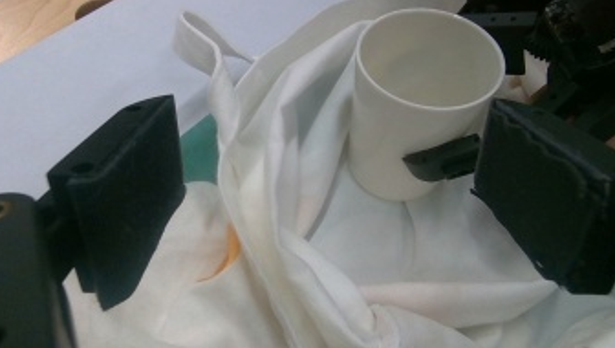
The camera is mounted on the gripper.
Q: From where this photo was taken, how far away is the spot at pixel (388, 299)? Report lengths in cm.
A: 19.8 cm, roughly.
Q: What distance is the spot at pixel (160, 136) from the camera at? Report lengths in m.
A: Approximately 0.091 m.
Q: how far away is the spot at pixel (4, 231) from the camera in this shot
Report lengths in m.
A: Looks like 0.063 m.
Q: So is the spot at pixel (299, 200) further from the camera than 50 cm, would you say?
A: Nope.
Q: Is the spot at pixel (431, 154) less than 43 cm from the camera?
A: Yep.
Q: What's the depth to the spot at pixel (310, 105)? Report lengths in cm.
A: Its depth is about 23.2 cm.
